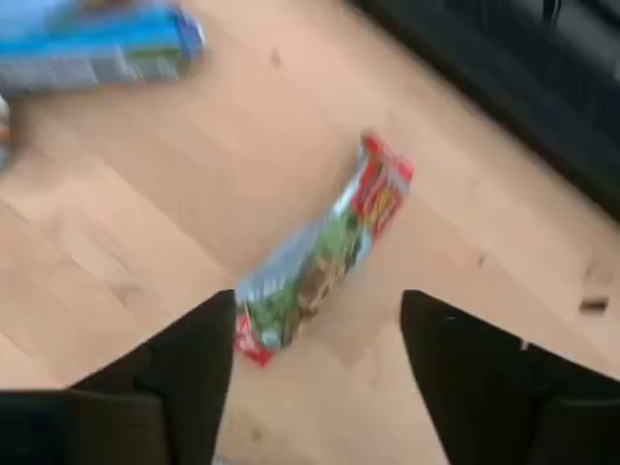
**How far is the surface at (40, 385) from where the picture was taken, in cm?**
19.2 centimeters.

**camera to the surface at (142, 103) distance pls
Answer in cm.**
22.2 centimeters.

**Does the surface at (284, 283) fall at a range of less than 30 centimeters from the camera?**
Yes.

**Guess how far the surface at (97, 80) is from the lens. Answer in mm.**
215 millimeters.

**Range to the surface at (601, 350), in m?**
0.234 meters.

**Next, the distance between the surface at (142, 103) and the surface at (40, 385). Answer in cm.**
15.3 centimeters.

